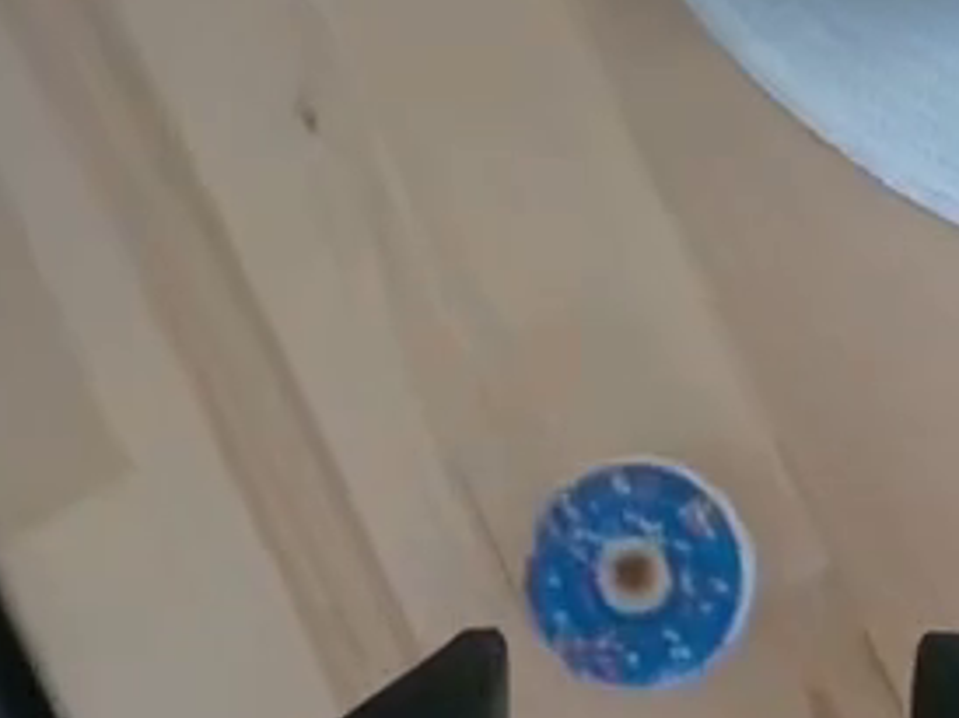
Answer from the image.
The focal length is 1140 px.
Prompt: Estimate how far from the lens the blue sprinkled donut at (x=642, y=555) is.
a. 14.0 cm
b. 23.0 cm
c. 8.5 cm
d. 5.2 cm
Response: b

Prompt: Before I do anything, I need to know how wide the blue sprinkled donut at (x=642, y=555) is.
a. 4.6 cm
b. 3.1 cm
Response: a

